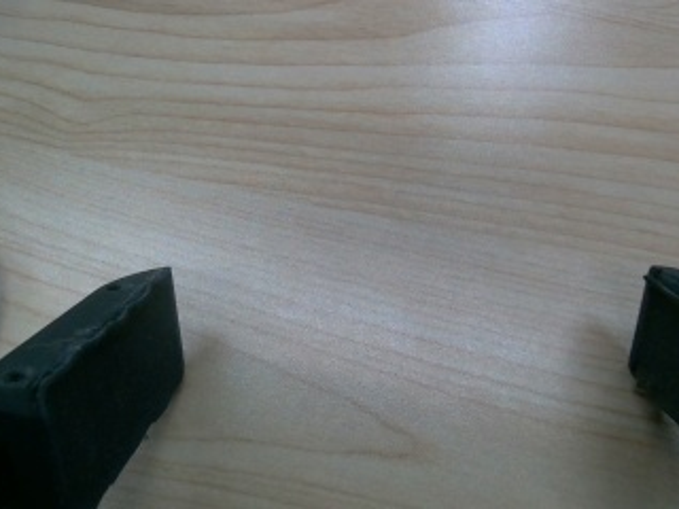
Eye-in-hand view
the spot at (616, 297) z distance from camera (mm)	99
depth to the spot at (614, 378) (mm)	91
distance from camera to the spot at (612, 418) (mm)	88
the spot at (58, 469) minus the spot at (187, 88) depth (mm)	-78
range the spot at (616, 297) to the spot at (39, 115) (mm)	157
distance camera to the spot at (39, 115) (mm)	133
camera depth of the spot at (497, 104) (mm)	126
